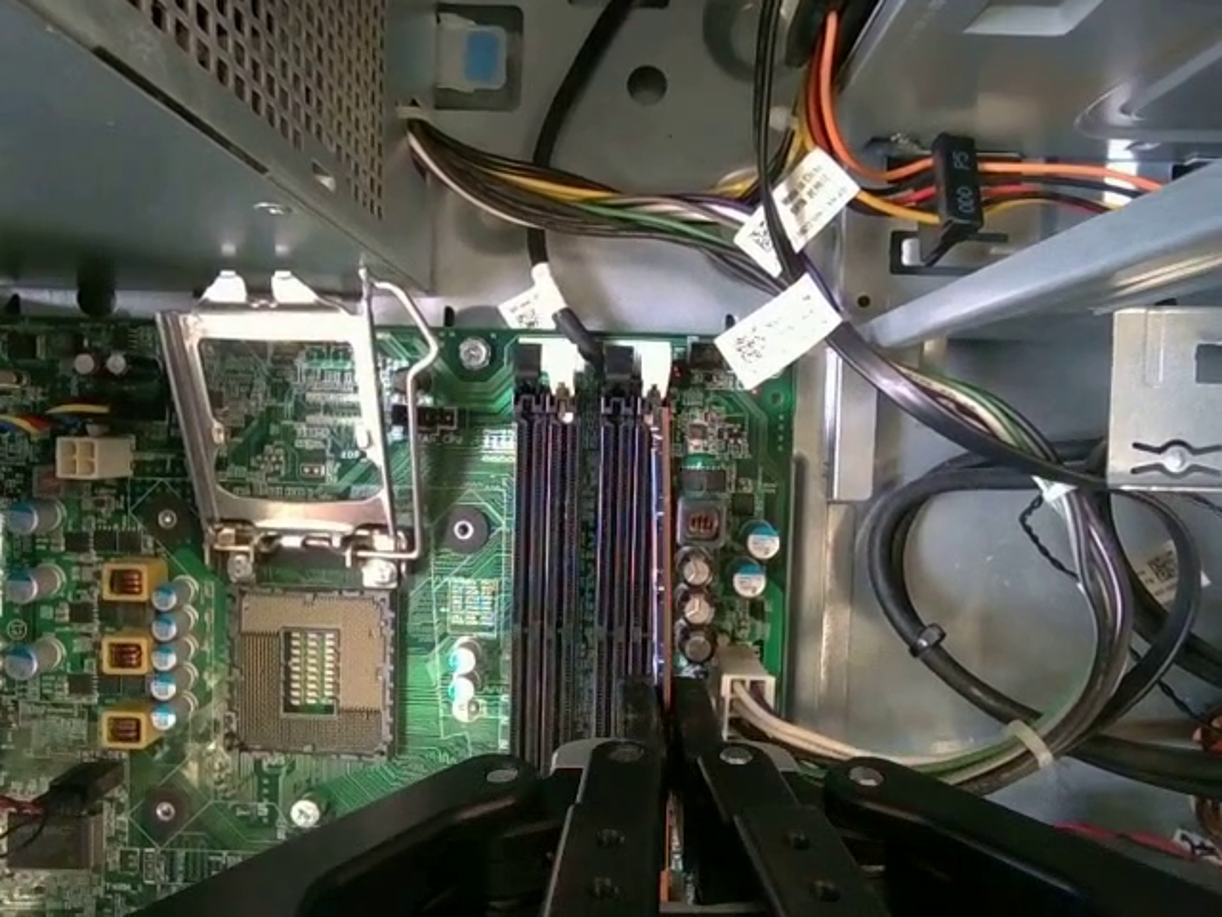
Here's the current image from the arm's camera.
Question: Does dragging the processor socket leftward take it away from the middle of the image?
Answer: yes

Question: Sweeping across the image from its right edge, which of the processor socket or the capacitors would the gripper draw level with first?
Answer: the capacitors

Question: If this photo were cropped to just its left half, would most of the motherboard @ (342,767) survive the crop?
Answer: yes

